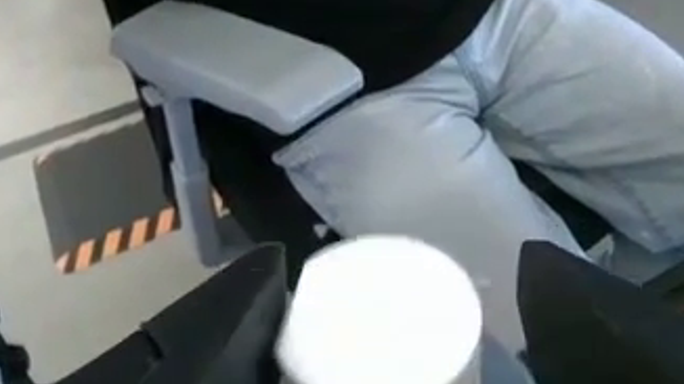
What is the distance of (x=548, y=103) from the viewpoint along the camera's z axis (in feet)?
2.400

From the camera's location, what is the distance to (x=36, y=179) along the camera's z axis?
1.769 m

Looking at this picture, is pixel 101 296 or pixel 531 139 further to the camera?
pixel 101 296

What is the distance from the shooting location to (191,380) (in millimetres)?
65

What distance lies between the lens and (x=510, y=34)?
731mm

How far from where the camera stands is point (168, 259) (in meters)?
1.483

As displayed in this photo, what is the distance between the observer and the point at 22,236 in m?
1.604

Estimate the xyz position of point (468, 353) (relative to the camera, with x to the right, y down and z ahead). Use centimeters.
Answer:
(1.5, 1.9, 8.1)

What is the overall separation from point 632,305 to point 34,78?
2359 mm

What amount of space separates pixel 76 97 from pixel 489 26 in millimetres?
1634

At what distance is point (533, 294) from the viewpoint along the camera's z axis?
0.338ft

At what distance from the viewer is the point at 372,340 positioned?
0.274 feet

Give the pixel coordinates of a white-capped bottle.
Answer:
[389,376]

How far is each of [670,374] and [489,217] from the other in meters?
0.605

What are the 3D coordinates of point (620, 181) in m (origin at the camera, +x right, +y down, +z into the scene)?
(0.301, -0.012, 0.734)

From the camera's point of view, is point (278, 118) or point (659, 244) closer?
point (278, 118)

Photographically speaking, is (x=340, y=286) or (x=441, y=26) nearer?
(x=340, y=286)

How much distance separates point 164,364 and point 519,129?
72.2 centimetres
